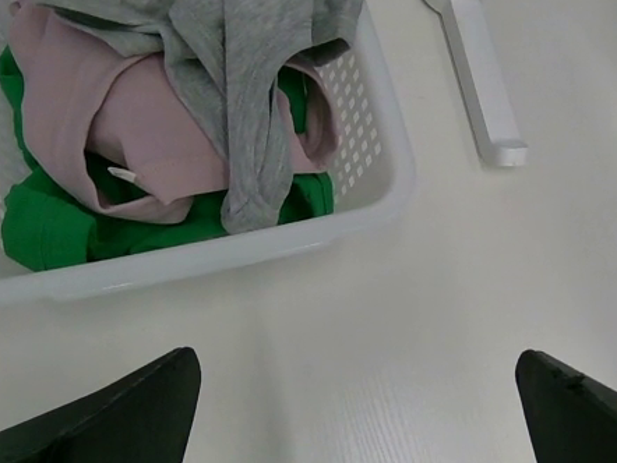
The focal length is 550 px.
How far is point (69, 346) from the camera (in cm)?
35.4
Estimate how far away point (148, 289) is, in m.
0.37
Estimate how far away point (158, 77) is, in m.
0.31
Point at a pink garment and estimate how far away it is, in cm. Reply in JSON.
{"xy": [95, 99], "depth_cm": 30.0}
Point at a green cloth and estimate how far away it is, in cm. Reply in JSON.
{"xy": [49, 232], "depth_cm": 29.6}
